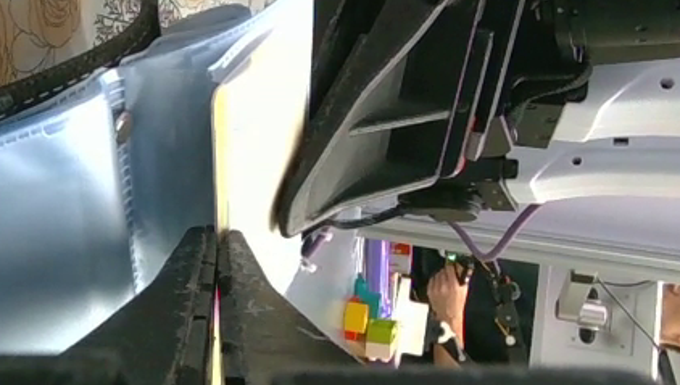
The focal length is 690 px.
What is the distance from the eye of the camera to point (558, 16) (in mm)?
290

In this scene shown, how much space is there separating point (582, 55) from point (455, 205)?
176 mm

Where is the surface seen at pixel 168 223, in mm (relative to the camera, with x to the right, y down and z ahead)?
(-37, 7, 146)

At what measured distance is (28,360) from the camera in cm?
3.3

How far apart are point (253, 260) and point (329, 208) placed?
0.081m

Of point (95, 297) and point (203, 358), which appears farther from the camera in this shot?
point (95, 297)

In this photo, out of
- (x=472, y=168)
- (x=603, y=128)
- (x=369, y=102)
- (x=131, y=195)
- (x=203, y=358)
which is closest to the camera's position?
(x=203, y=358)

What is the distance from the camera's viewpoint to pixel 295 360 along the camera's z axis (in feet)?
0.266

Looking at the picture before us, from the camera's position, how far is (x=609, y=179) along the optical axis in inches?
17.92

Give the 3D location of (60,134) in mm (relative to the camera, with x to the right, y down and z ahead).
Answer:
(-50, -10, 117)

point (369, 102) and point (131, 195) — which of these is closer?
point (131, 195)

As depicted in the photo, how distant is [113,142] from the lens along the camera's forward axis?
0.426ft

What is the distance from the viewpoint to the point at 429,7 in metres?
0.198

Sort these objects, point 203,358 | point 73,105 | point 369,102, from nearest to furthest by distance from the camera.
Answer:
point 203,358 < point 73,105 < point 369,102

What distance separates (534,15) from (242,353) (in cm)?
28.1

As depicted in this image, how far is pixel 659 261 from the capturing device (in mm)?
935

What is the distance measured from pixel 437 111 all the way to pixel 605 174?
0.263 meters

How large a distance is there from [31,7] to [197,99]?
69 mm

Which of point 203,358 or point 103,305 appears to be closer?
point 203,358

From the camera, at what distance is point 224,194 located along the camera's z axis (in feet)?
0.466

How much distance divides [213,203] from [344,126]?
0.058 metres

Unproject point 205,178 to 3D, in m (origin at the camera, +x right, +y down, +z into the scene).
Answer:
(-0.028, -0.003, 0.143)

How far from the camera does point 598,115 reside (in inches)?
13.92
